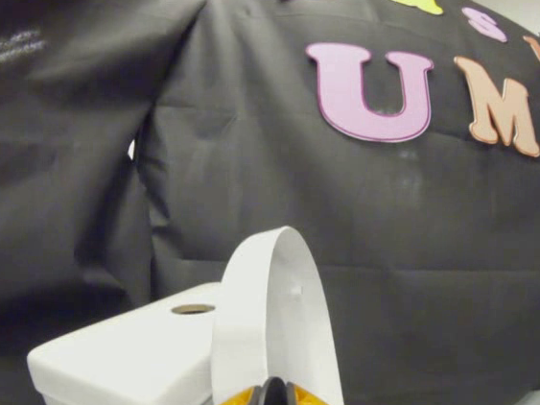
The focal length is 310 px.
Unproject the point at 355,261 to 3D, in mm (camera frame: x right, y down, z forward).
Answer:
(183, 140, 643)

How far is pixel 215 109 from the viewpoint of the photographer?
0.68 m

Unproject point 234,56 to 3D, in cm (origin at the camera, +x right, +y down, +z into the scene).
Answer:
(-8.8, -42.4, 70.2)

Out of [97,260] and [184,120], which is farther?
[184,120]

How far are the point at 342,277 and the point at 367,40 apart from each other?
0.70 m

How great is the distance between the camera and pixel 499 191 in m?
0.68

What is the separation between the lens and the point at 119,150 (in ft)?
1.58

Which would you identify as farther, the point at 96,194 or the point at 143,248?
the point at 143,248

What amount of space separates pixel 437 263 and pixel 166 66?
0.80 m

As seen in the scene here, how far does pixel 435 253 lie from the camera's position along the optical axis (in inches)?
25.50

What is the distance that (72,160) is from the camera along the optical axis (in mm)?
364

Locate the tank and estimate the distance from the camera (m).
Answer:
(119, 370), 0.141 m

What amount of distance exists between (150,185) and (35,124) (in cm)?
32.8

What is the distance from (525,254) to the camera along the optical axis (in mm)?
658

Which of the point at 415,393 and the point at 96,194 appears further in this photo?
the point at 415,393

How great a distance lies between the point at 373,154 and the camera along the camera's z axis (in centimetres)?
67.4

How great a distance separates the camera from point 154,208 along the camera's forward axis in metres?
0.61

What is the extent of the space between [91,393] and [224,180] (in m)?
0.56
